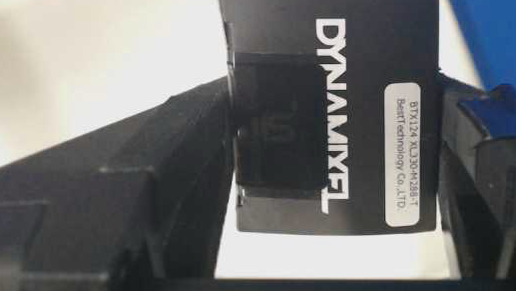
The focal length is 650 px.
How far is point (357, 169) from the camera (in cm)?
14.3
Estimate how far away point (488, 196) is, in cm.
10.1
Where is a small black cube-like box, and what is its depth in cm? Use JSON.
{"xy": [332, 41], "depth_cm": 13.2}
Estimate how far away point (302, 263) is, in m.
0.35
